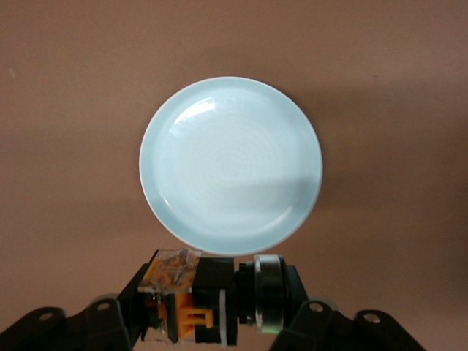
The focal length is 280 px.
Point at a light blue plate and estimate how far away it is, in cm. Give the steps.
Location: (231, 156)
Opposite edges: (140, 165), (322, 165)
Span in the image = 322 - 140 = 182 px
True span ≈ 18.5 cm
Depth = focal length × true span / span in the image = 280 × 18.5 / 182 = 28.5 cm
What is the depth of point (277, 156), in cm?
29.1
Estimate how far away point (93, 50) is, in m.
0.28
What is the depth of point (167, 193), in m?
0.31
